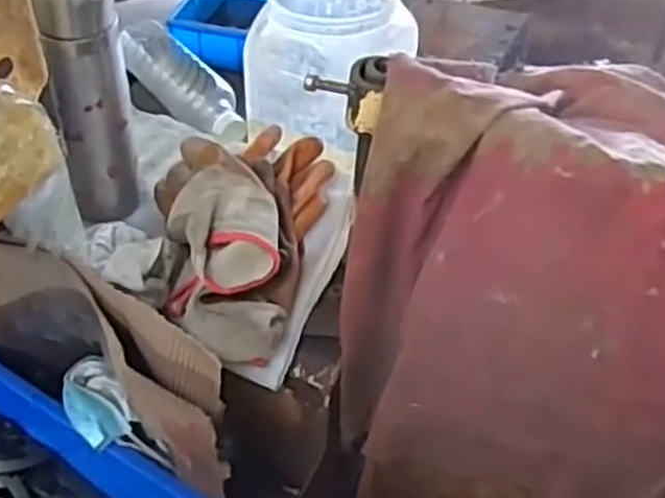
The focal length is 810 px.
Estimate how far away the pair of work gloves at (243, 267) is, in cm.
65.0
